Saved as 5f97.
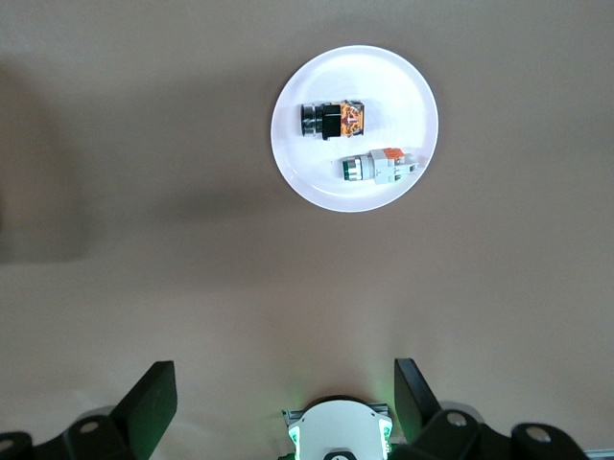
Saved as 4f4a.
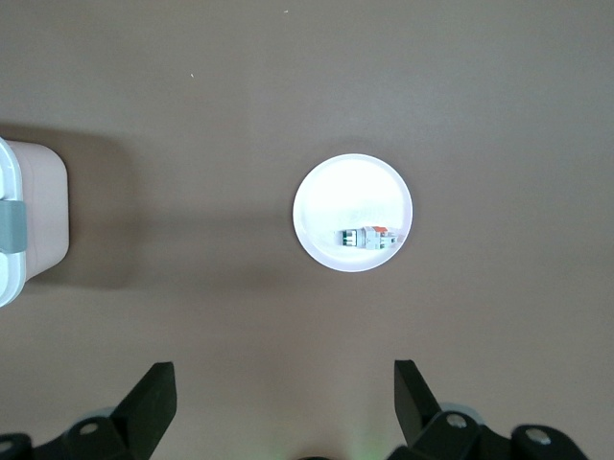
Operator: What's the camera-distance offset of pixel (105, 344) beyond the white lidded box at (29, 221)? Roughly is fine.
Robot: ~17 cm
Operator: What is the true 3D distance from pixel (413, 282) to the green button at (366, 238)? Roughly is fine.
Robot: ~12 cm
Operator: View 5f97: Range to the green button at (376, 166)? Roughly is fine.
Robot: ~41 cm
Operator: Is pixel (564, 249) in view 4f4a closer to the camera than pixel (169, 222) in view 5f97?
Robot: no
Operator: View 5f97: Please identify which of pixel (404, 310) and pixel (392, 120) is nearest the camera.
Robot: pixel (392, 120)
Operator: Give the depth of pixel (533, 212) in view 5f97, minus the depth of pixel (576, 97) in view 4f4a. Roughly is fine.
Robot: -8 cm
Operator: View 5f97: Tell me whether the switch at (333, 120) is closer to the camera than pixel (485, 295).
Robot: yes
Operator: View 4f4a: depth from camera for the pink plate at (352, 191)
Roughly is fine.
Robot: ~58 cm
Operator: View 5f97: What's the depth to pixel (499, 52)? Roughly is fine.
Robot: ~39 cm
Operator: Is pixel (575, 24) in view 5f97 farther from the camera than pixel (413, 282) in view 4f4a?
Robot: no
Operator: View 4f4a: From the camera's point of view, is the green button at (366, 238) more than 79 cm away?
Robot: no
